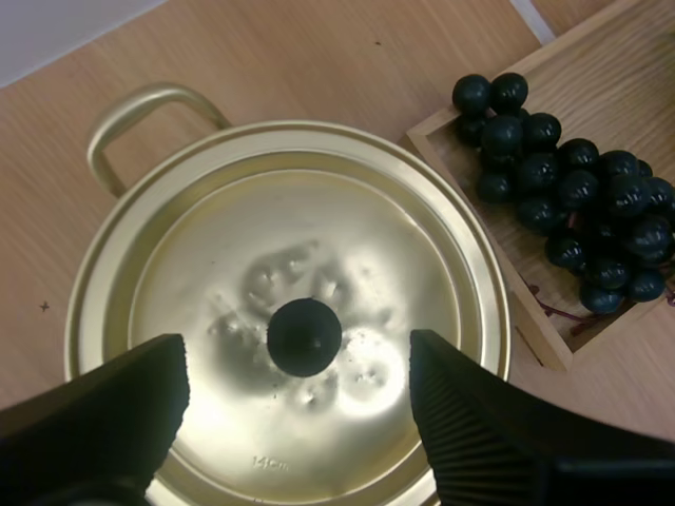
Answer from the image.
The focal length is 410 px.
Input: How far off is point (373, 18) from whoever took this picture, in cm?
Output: About 26cm.
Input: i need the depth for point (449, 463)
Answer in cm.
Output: About 9cm.
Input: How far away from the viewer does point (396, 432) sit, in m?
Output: About 0.17m.
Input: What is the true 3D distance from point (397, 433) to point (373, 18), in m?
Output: About 0.24m.
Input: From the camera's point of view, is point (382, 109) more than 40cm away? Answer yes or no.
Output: No.
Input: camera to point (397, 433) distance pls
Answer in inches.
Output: About 7in.
